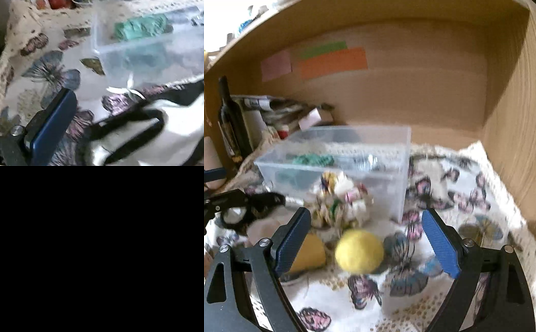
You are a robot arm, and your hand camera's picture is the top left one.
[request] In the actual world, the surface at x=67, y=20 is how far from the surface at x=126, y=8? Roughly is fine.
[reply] 4 inches.
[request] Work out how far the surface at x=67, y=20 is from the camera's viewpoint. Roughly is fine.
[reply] 12 inches.
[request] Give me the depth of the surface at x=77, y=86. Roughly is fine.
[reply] 9 inches.
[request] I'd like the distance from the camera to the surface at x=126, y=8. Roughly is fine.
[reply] 12 inches.
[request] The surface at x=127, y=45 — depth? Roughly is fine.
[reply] 6 inches.
